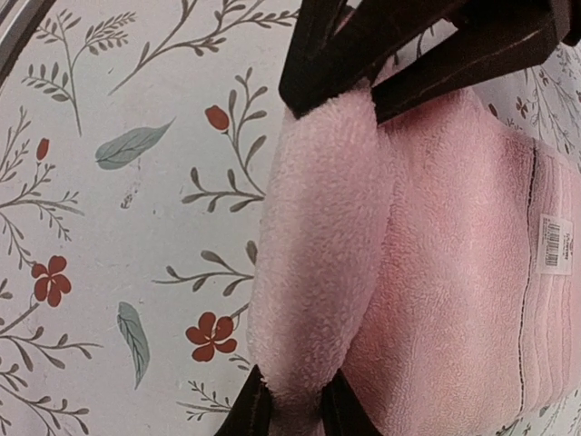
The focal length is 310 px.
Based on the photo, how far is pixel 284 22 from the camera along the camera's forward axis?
11.7cm

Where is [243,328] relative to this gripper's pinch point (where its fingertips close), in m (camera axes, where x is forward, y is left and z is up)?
(0.009, 0.018, 0.013)

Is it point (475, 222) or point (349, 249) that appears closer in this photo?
point (349, 249)

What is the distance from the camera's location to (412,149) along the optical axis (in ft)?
0.381

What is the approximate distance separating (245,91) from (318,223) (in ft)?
0.206

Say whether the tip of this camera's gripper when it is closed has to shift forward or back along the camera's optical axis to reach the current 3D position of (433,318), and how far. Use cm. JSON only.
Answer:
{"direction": "forward", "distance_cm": 2.0}

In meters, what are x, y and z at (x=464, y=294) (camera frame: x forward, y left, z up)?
(0.119, -0.076, -0.034)

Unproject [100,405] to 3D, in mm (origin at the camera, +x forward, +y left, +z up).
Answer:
(86, 72, -71)

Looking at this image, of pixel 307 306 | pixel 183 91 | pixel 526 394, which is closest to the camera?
pixel 307 306

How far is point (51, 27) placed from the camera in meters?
0.091

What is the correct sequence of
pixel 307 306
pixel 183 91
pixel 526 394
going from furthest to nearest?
pixel 526 394, pixel 183 91, pixel 307 306

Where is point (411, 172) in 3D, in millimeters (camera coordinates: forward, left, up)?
(116, -48, 18)

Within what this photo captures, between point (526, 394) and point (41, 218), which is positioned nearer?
point (41, 218)

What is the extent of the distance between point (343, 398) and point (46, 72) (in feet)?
0.515

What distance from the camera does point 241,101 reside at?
0.109 meters

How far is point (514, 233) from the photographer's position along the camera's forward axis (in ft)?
0.429

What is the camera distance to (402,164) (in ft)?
0.377

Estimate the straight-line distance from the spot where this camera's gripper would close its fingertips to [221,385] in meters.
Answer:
0.028

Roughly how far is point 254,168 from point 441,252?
8.2cm

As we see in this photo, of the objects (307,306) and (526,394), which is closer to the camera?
(307,306)

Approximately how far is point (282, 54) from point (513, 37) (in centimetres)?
8.7

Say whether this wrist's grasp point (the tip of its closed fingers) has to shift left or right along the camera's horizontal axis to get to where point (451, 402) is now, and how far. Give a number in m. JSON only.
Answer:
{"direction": "right", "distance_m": 0.073}

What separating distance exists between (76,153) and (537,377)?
261mm

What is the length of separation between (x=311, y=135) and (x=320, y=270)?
0.036 metres

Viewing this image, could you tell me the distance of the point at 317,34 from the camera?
79 millimetres

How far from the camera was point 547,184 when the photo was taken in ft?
0.438

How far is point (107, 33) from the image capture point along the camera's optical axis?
0.321 ft
